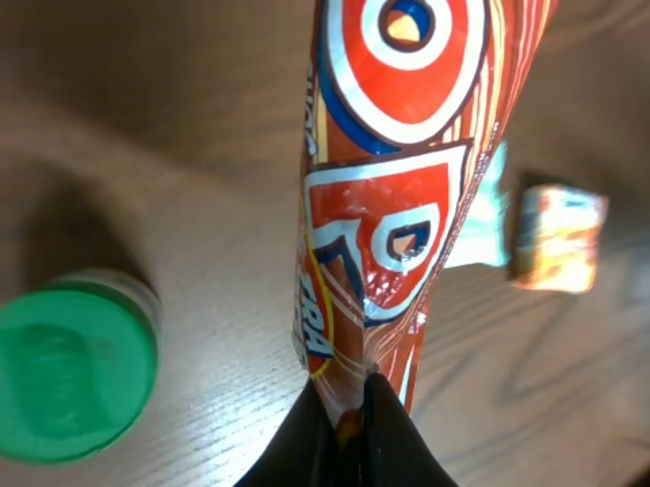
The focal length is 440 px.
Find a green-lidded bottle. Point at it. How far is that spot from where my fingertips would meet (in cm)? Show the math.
Where the fingertips would meet: at (336, 399), depth ≈ 9.5 cm
Green-lidded bottle: at (56, 360), depth ≈ 16.1 cm
Forward = object depth - fingertip depth = 16.1 - 9.5 = 6.6 cm
Right of the fingertips ≈ -10.4 cm
Down from the fingertips ≈ 0.9 cm
Straight-line distance = √(forward² + right² + down²) = √(6.6² + (-10.4)² + 0.9²) = 12.4 cm
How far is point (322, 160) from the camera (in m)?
0.075
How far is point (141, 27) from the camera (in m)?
0.239
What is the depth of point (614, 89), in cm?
35.9
